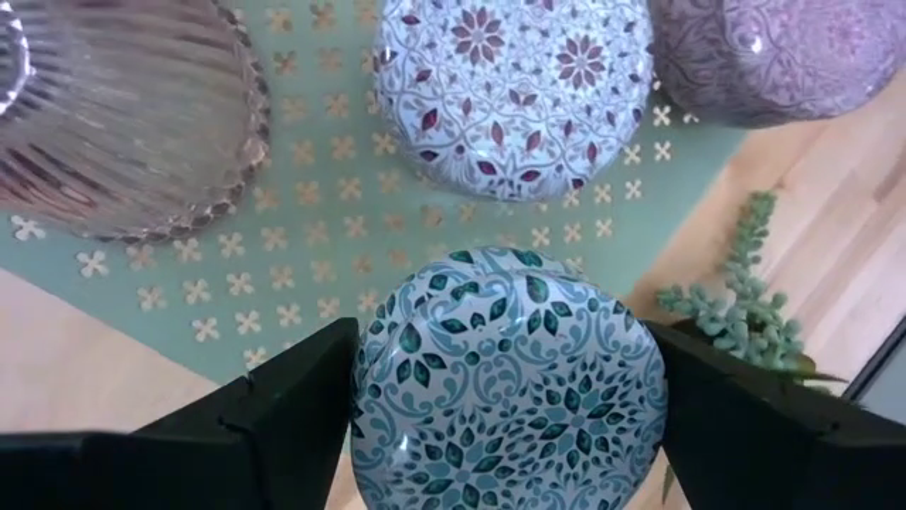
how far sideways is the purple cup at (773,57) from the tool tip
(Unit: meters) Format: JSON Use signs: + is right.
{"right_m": 0.061}

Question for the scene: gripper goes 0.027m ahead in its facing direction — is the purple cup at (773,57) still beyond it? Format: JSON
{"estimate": false}

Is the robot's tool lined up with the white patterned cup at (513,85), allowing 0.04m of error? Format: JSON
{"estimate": false}

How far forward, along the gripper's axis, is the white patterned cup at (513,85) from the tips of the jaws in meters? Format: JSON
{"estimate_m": 0.006}

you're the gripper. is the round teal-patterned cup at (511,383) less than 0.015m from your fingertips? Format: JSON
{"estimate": false}

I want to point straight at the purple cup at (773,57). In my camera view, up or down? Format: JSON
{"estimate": "up"}

